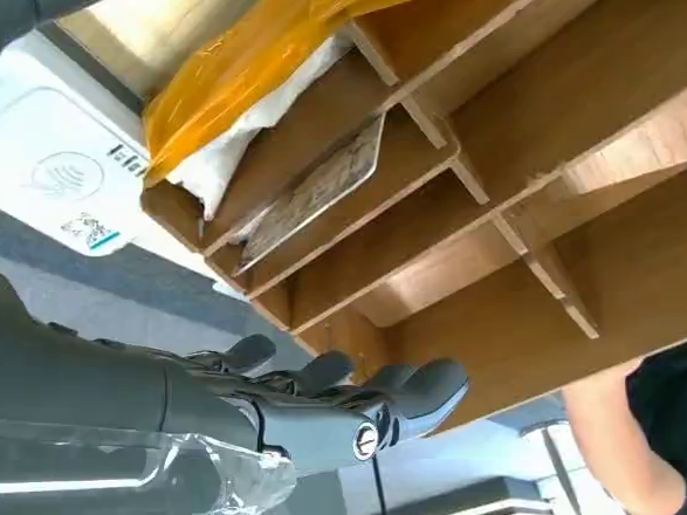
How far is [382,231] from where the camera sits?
0.654ft

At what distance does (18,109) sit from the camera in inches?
7.44

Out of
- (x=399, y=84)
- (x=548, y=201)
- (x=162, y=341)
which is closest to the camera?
(x=399, y=84)

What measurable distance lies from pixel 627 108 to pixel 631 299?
3.28 inches

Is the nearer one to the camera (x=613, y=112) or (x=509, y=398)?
(x=613, y=112)

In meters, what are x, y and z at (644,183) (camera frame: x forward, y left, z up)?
(0.211, -0.121, 0.030)

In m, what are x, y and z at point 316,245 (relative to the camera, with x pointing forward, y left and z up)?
(0.185, 0.010, 0.005)

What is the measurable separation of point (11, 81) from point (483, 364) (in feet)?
0.740

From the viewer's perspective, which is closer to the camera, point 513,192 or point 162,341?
point 513,192

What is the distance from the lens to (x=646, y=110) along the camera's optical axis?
147 millimetres

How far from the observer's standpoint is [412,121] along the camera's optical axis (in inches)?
6.82

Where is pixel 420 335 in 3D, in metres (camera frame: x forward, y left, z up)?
(0.262, -0.039, -0.040)

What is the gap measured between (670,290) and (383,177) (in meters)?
0.117

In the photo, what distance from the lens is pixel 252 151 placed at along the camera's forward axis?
7.59 inches

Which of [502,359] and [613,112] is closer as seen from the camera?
[613,112]

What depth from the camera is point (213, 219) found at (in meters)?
0.196

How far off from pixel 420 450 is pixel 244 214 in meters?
3.533

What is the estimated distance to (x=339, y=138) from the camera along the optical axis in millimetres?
159

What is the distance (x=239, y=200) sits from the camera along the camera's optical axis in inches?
7.35

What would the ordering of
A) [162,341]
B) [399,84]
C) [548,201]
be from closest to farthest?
[399,84] < [548,201] < [162,341]

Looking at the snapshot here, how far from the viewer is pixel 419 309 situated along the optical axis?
0.267 m

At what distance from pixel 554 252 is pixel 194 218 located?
0.152m
